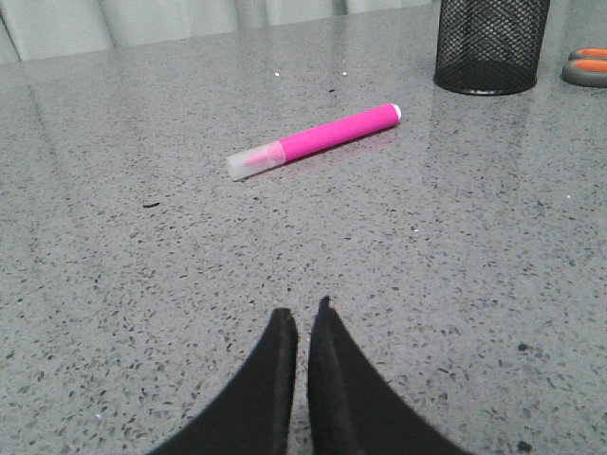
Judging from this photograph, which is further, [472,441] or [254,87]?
[254,87]

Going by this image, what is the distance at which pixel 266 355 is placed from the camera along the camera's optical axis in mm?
85

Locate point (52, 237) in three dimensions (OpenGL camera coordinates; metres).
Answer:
(-0.130, -0.016, -0.242)

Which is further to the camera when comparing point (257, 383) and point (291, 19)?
point (291, 19)

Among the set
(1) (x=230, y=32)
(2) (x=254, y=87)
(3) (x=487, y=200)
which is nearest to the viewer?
(3) (x=487, y=200)

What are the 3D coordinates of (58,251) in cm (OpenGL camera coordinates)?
(-12.1, -2.2, -23.1)

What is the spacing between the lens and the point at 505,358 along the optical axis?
161 millimetres

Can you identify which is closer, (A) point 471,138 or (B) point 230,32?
(A) point 471,138

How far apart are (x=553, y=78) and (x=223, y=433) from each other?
40.7 cm

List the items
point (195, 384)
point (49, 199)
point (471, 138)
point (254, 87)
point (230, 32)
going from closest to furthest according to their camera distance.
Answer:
point (195, 384) → point (49, 199) → point (471, 138) → point (254, 87) → point (230, 32)

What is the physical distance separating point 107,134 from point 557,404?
32.8 centimetres

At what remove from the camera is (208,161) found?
303 millimetres

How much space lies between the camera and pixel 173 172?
0.961ft

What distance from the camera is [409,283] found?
19.4 centimetres

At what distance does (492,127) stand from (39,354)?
0.29 meters

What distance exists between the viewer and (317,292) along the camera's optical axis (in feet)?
0.64

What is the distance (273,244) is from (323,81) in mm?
239

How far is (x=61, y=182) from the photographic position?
0.29 m

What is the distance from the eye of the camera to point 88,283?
0.685 feet

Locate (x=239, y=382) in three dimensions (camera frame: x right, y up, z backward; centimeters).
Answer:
(-1.1, -2.9, -7.6)

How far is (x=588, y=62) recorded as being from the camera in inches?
14.22

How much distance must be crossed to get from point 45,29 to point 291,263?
498mm

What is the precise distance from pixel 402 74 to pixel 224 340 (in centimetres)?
32.2
